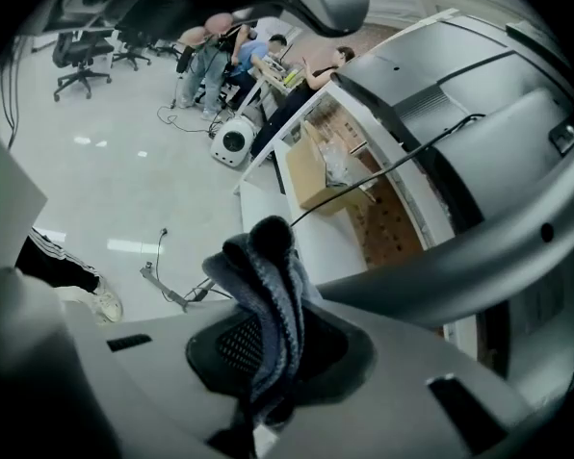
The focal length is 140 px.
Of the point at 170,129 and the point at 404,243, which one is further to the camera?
the point at 170,129

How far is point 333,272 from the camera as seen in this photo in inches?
23.23

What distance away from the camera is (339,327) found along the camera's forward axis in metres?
0.062

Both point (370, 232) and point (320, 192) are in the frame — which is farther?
point (370, 232)

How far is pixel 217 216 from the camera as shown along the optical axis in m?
1.015

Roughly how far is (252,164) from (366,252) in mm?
1028

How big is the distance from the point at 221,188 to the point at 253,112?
99.66 inches

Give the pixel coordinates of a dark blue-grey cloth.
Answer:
[267,257]

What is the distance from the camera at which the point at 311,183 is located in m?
0.554

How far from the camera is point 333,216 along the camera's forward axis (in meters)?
0.828

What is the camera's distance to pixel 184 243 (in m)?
0.779

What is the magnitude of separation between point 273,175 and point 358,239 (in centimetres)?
124.4

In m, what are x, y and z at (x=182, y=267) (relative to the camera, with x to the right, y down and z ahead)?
(-0.599, 0.218, 0.716)

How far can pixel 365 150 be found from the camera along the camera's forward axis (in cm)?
100.5

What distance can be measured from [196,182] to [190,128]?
2.559 ft

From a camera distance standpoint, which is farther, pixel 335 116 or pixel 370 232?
pixel 335 116

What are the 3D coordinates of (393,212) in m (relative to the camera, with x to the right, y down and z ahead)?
(0.705, -0.113, 0.843)

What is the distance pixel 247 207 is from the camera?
1.018 meters
